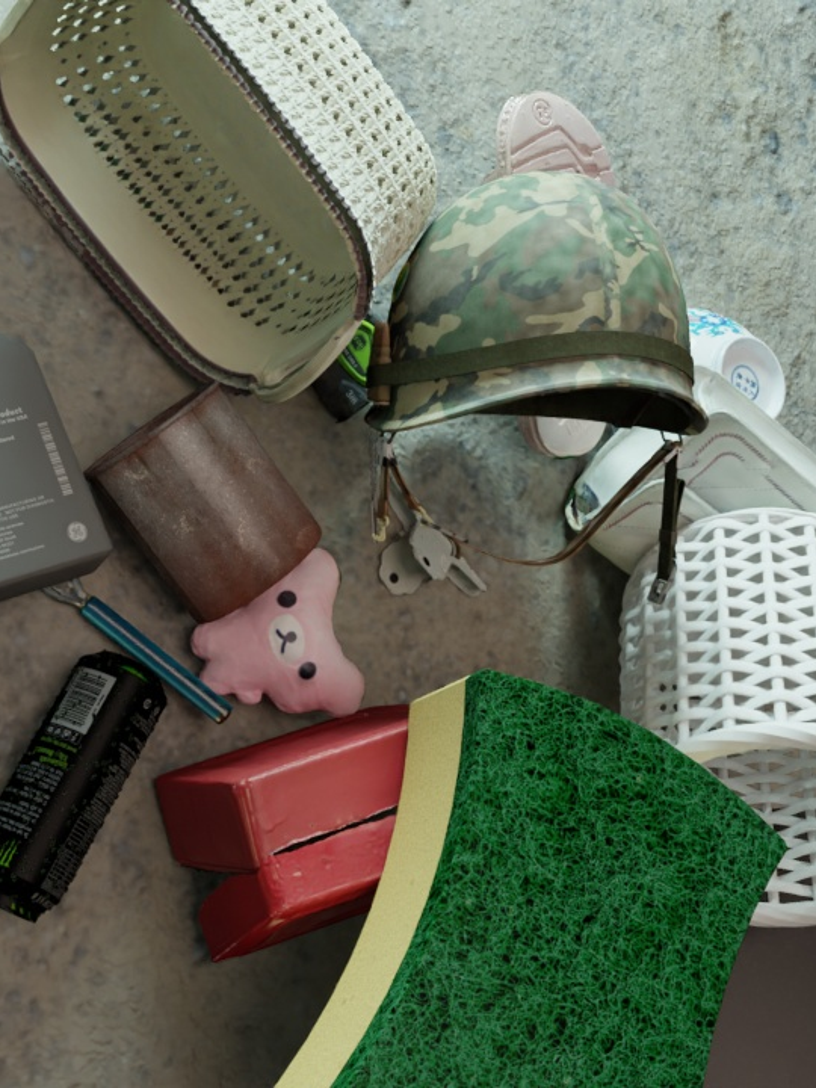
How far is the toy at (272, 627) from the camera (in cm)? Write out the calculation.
Opposite edges: (200, 675), (363, 676)
True span ~ 9.3 cm
Apparent span = sqrt((363 - 200)**2 + (676 - 675)**2) = 163 px
Focal length ~ 1390 px
Distance = focal length * true span / apparent span = 1390 * 9.3 / 163 = 79.3 cm
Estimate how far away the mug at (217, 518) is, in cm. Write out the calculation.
Opposite edges: (147, 423), (268, 590)
True span ~ 11.5 cm
Apparent span = sqrt((268 - 147)**2 + (590 - 423)**2) = 206 px
Distance = focal length * true span / apparent span = 1390 * 11.5 / 206 = 77.6 cm
